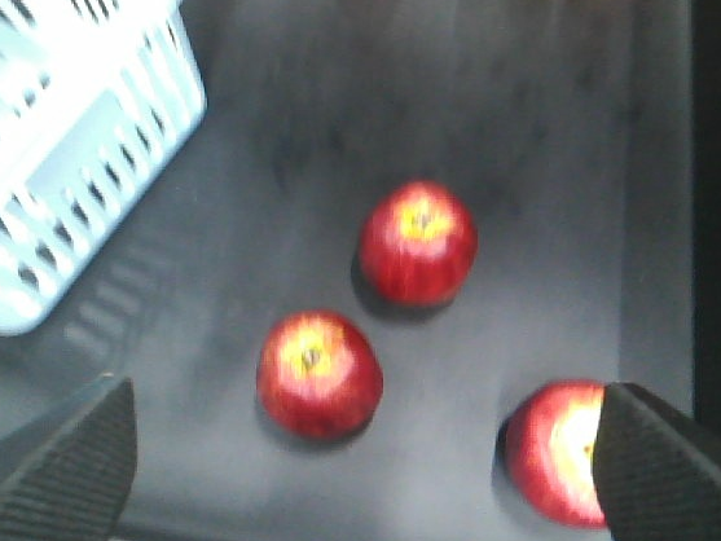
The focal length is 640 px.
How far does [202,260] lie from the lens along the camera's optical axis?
442 mm

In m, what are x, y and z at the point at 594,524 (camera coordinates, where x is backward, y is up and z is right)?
(-0.329, -0.130, 0.120)

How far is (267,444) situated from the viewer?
0.402 metres

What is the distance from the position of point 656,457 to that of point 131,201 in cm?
40.8

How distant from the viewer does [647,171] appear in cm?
45.6

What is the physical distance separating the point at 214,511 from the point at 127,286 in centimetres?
15.9

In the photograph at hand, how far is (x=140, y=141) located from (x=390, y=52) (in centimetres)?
20.7

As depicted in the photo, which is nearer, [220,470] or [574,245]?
[220,470]

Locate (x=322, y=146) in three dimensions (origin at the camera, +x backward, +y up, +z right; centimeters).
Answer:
(-47.2, 9.1, -2.7)

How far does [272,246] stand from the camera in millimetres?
445

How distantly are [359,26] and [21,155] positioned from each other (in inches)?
11.43

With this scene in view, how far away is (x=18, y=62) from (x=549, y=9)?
403mm

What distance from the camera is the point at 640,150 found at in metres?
0.462

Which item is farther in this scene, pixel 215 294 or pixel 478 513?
pixel 215 294

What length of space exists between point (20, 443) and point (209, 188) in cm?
38.5

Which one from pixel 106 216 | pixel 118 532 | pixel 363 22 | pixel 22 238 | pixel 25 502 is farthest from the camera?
pixel 363 22

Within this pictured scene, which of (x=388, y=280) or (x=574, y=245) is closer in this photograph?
(x=388, y=280)

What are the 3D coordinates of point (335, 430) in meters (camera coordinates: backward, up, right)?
(-0.359, -0.089, -0.013)

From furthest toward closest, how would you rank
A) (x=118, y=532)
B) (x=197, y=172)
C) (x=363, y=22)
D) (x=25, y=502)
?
(x=363, y=22), (x=197, y=172), (x=118, y=532), (x=25, y=502)

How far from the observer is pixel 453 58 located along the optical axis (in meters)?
0.497

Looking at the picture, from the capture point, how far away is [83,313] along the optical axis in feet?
1.415

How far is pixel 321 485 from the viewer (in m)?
0.393

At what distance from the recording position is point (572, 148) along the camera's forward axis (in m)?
0.465
